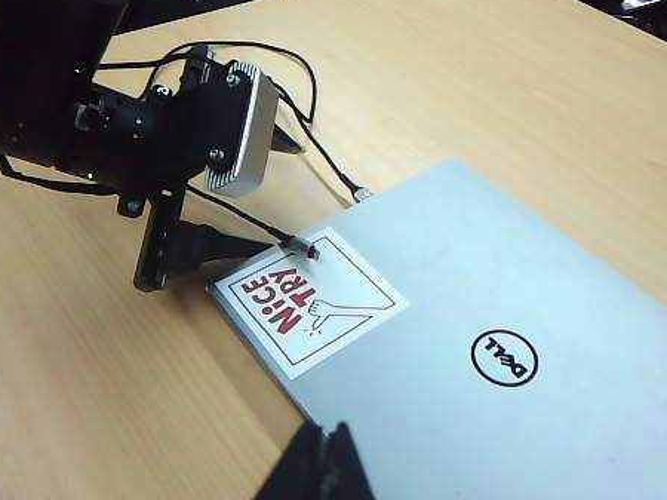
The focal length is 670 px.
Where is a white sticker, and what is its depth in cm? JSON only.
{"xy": [304, 306], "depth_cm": 42.1}
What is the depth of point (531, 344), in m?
0.411
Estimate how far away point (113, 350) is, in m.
0.412
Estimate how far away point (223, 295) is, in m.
0.423
